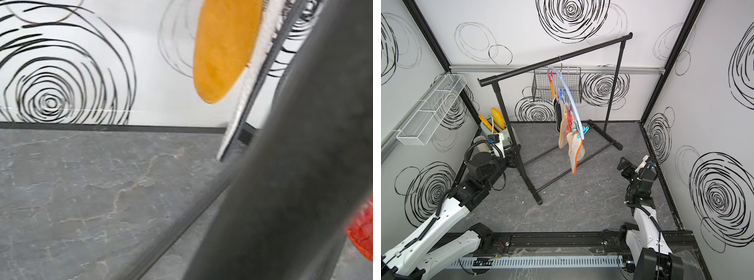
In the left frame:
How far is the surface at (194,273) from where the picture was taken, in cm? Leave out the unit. 7
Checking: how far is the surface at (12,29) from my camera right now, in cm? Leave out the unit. 50
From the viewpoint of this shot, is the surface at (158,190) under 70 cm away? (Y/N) Y.
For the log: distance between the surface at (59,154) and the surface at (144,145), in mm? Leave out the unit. 145
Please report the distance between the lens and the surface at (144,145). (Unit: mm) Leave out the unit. 612
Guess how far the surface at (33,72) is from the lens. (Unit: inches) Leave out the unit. 22
